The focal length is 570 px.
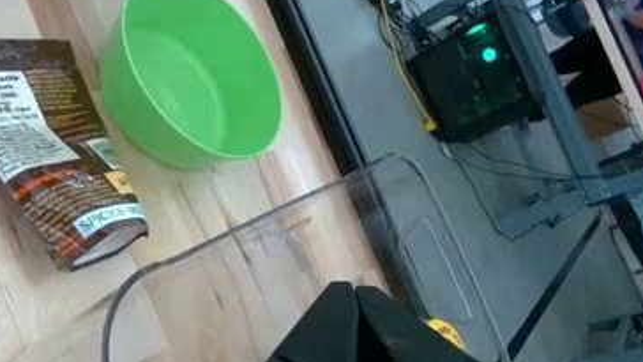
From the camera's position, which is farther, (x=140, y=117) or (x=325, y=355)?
(x=140, y=117)

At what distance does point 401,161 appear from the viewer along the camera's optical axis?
1.163 ft

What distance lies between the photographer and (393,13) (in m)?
3.127

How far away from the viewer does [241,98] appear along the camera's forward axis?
39.5 cm

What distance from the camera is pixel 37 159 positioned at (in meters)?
0.266

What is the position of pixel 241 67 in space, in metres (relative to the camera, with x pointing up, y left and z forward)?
(0.077, 0.055, 0.393)

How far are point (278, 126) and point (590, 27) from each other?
3.035 metres

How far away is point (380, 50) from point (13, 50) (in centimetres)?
269.6

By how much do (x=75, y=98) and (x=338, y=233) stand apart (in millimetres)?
227

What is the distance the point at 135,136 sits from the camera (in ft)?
1.064

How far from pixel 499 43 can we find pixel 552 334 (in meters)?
1.651

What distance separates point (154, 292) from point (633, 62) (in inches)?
117.68

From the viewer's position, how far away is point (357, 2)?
9.461 ft

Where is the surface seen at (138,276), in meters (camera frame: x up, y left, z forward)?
(-0.031, 0.059, 0.180)

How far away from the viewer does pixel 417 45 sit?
3154mm

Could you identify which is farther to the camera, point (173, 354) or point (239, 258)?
point (239, 258)

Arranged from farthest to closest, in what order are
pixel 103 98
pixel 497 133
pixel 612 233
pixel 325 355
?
1. pixel 612 233
2. pixel 497 133
3. pixel 103 98
4. pixel 325 355

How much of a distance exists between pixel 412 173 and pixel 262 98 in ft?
0.369

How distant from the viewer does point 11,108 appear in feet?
0.921

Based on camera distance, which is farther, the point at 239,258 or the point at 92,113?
the point at 239,258

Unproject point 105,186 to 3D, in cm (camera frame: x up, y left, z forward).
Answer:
(-0.3, 10.5, 27.4)

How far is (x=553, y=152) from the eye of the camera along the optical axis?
344.6 cm

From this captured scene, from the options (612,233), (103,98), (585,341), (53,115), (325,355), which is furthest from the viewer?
(612,233)
